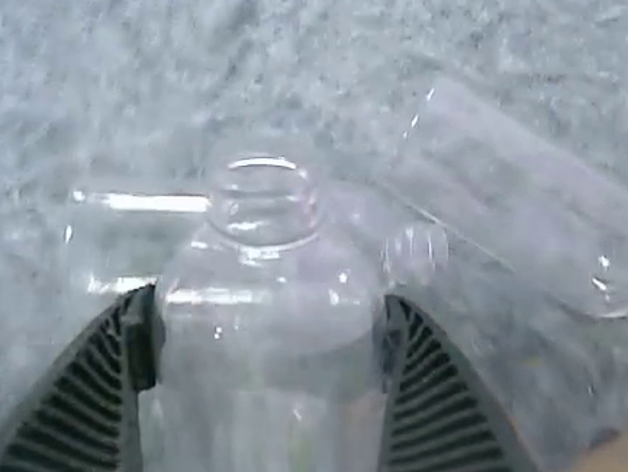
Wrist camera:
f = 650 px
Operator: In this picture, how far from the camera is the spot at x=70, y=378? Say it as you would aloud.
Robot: Ten centimetres
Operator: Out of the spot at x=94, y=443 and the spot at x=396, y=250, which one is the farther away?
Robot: The spot at x=396, y=250
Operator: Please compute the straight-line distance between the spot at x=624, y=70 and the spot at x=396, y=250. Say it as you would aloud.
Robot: Twelve centimetres
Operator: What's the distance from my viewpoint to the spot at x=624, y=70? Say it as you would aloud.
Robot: Twenty-six centimetres
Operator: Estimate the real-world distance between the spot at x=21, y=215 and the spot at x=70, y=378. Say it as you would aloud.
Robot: Twelve centimetres
